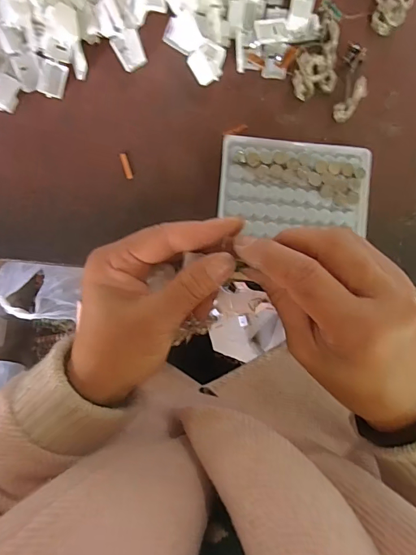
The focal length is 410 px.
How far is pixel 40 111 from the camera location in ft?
1.143

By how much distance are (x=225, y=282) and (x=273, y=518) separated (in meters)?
0.121

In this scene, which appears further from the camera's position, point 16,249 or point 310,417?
point 310,417

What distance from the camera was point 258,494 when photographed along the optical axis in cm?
20.6

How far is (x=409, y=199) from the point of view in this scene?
36.8 centimetres

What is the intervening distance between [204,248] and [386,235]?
20.5 centimetres

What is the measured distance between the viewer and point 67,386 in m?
0.245

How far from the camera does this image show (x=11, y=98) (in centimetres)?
34.5

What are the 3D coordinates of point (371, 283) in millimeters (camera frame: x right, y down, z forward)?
(78, 3, 198)

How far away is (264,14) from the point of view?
0.359 m

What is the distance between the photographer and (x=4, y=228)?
0.354 meters

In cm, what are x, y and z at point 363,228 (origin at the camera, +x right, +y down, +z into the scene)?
(13.6, -4.3, 36.4)

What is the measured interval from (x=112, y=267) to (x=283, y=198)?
0.187 m

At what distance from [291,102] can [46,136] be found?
21.7cm

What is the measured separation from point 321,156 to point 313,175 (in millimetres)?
19

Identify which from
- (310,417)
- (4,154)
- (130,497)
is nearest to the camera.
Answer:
(130,497)

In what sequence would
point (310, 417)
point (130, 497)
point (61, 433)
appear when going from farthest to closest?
point (310, 417) > point (61, 433) > point (130, 497)

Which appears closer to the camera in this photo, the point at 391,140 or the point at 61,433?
the point at 61,433

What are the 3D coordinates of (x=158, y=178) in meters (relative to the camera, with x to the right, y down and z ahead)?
(-0.043, -0.085, 0.357)

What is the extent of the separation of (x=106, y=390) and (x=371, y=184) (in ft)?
0.922

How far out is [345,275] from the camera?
203mm

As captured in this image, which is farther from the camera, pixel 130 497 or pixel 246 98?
pixel 246 98

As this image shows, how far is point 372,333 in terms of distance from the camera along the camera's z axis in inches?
7.43
